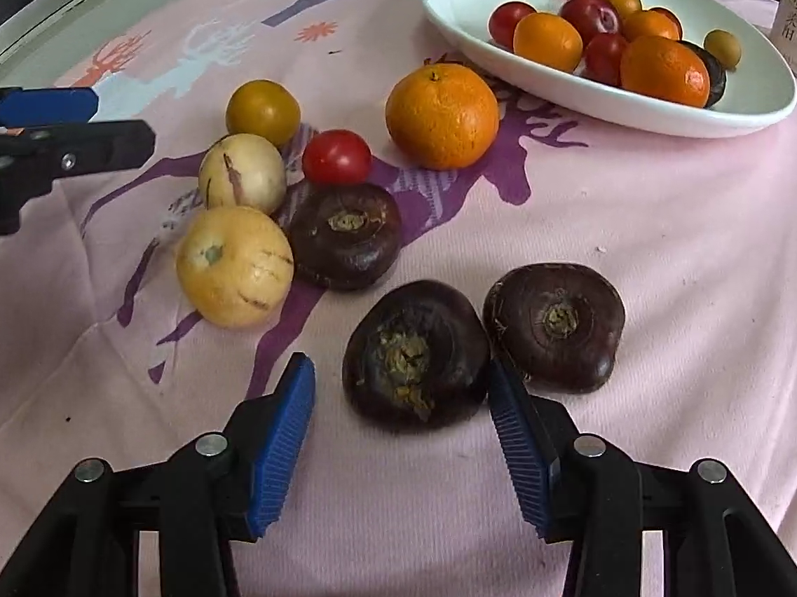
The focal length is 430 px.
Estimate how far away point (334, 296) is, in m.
0.15
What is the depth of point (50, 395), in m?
0.13
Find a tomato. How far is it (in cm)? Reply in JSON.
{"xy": [336, 158], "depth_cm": 16.3}
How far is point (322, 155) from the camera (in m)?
0.16
